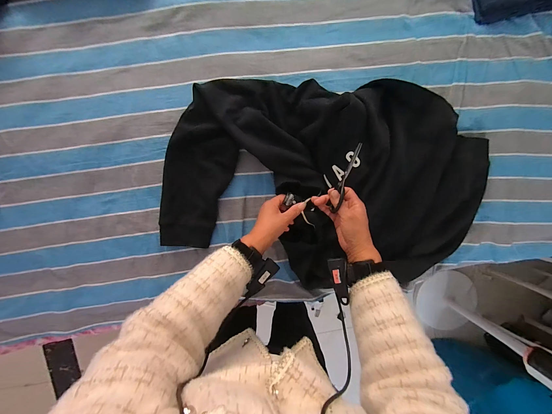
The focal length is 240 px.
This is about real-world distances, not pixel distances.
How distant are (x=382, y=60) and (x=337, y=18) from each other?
0.451 feet

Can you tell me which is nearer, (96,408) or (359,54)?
(96,408)

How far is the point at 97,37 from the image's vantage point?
525mm

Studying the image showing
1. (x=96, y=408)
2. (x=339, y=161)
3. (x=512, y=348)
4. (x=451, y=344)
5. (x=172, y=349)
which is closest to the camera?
(x=96, y=408)

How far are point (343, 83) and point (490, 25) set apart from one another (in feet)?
1.15

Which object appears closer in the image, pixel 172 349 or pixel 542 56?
pixel 172 349

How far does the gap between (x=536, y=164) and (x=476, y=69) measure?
25.8cm

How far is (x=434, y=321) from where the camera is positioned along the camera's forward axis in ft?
4.38

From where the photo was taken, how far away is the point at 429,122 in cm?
51.8

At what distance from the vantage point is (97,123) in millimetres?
535

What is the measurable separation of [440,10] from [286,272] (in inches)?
27.14

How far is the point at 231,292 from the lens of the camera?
390mm

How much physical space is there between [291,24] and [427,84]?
33.1 centimetres

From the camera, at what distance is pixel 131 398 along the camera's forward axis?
0.24m

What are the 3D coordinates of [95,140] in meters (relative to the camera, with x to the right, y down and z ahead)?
(-0.406, -0.149, 0.544)

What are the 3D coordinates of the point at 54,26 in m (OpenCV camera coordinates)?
(-0.481, -0.392, 0.523)

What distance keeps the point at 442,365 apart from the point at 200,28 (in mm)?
763

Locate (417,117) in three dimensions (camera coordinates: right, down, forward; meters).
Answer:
(0.304, -0.192, 0.519)

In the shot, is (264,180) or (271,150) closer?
(271,150)

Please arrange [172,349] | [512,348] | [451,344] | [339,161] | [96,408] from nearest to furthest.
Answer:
[96,408] → [172,349] → [339,161] → [512,348] → [451,344]

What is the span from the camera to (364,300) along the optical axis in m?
0.40

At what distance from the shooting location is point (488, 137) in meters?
0.55

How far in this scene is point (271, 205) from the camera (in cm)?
48.1
